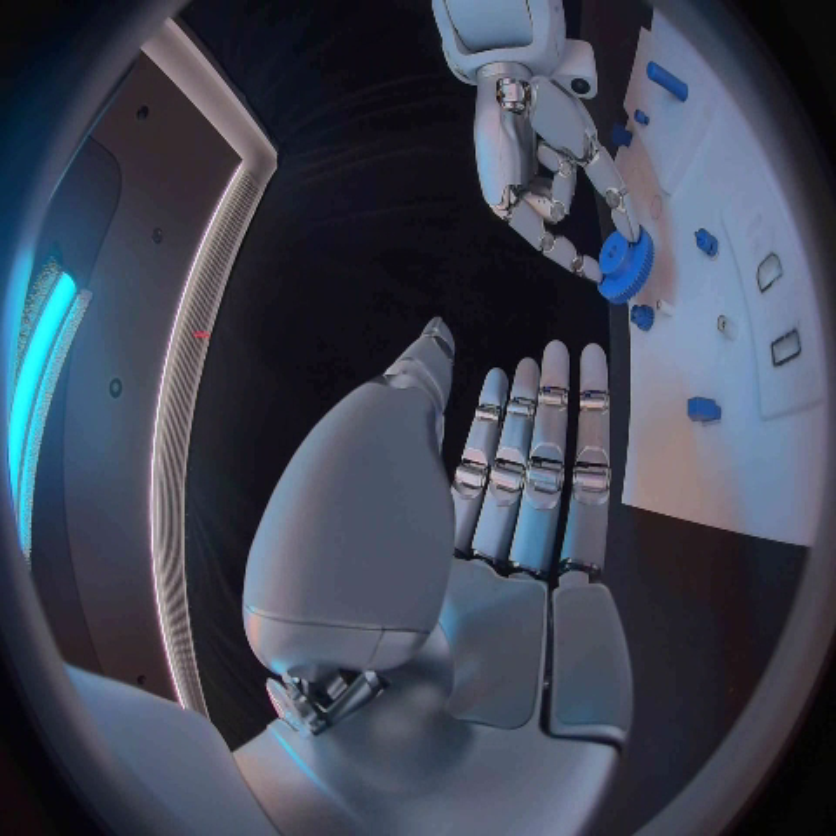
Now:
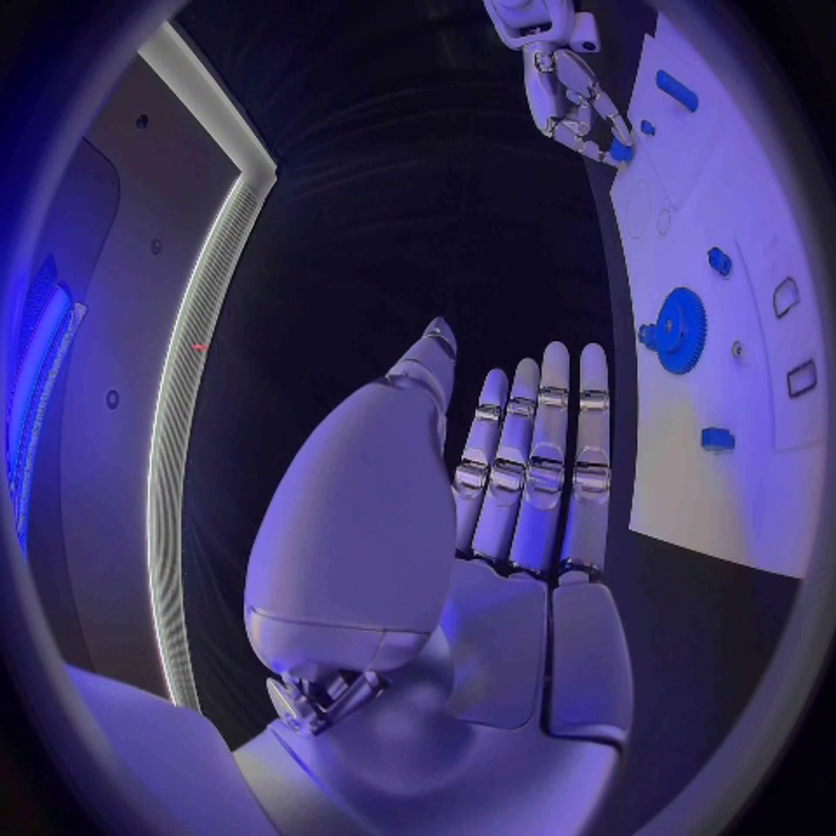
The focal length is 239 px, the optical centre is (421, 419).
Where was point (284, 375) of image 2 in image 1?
[287, 360]
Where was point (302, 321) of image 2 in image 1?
[304, 306]
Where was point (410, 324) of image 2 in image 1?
[411, 309]
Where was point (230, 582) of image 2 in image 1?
[233, 566]
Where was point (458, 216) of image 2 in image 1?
[460, 203]
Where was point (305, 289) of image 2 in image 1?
[307, 275]
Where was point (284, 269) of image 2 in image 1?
[286, 255]
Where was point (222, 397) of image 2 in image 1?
[224, 384]
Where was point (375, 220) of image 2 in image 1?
[377, 206]
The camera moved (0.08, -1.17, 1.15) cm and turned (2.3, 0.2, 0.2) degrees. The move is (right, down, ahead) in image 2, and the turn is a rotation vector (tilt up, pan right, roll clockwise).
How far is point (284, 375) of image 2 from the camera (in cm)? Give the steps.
Match in image 1: (287, 360)
Lens distortion: too large to triangulate
Depth by eye ≈ 82.8 cm
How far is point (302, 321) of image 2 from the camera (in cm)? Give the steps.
Match in image 1: (304, 306)
Lens distortion: too large to triangulate
Depth by eye ≈ 85.2 cm
